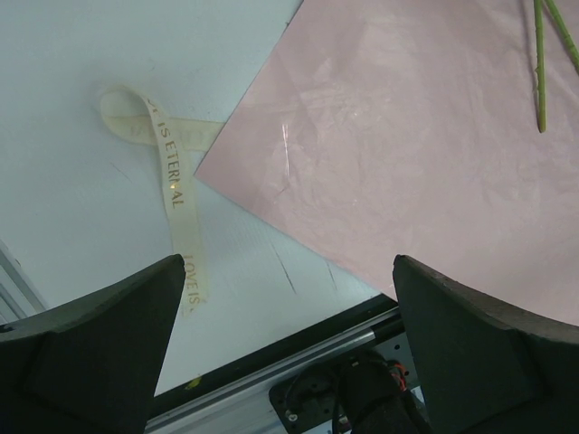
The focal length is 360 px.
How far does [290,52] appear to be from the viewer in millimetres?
288

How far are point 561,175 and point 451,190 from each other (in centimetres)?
12.5

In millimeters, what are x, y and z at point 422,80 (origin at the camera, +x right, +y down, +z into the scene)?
(115, -126, 313)

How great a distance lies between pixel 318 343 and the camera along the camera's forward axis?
38.6 cm

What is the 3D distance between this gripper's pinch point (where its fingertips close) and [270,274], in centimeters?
19.8

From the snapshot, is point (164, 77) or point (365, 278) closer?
point (164, 77)

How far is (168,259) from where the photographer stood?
13.5cm

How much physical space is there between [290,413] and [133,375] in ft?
1.096

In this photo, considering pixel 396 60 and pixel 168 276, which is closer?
pixel 168 276

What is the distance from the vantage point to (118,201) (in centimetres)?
30.0

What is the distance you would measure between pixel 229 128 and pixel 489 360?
26.4cm

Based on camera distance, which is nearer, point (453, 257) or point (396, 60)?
point (396, 60)

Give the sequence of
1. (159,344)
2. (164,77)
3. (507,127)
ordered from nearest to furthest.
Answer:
(159,344)
(164,77)
(507,127)

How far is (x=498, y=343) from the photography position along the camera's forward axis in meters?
0.073

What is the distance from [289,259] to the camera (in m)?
0.343

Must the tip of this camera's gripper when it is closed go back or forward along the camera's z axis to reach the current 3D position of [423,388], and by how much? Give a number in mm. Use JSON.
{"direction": "back", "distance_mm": 35}

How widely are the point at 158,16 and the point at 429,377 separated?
294mm

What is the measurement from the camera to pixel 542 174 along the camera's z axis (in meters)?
0.362

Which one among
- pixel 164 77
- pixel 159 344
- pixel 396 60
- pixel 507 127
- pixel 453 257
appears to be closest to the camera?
pixel 159 344

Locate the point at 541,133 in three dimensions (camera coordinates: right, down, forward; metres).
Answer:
(0.247, -0.089, 0.348)

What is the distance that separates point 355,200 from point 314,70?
0.397 ft

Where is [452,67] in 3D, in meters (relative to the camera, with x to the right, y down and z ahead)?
(0.143, -0.139, 0.314)

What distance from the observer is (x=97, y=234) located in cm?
30.5

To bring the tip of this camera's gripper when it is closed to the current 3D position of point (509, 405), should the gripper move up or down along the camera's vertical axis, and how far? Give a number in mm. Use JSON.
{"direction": "down", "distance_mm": 19}

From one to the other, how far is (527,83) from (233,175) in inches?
11.33

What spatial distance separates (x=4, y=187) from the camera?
0.282m

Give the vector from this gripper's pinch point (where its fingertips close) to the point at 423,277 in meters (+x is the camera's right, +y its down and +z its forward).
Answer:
(0.044, 0.001, -0.034)
